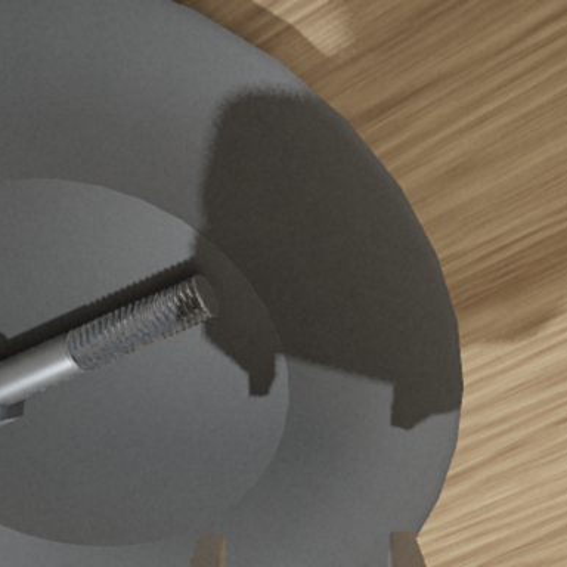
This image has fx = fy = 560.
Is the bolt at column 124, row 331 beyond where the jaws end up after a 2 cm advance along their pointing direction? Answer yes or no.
Yes

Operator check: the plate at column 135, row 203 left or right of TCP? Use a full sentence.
Relative to my fingers, the plate at column 135, row 203 is on my left.

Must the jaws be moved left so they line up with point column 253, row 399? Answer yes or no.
Yes

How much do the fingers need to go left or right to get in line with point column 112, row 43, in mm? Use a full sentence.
The TCP must translate sideways to align with point column 112, row 43, by 40 mm left.

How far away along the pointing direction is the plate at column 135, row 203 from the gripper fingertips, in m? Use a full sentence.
Along the gripper's pointing direction, the plate at column 135, row 203 lies ahead of the fingertips by 0.050 m.

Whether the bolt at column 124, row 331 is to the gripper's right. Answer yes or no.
No

